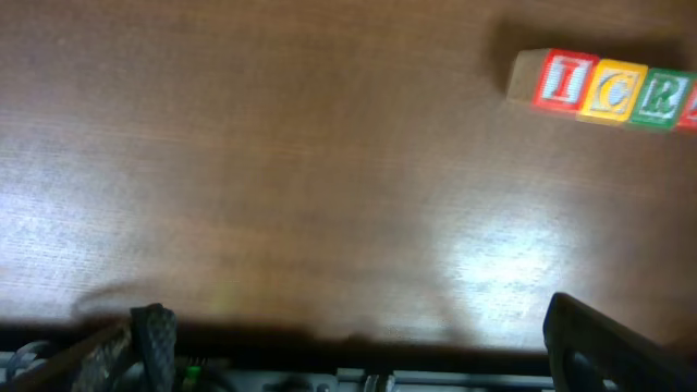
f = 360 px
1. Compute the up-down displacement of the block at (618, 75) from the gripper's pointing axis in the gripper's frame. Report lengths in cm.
4.8 cm up
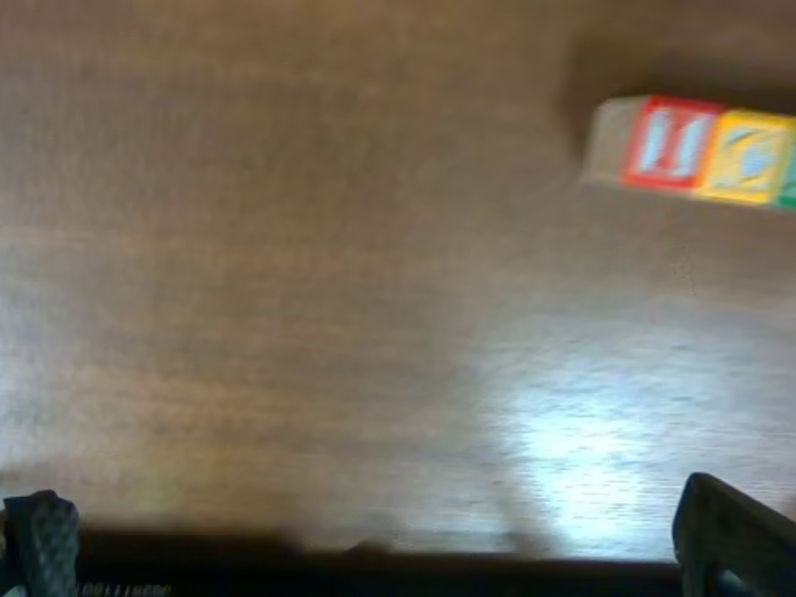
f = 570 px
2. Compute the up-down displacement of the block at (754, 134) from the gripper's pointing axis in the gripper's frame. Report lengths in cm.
4.2 cm up
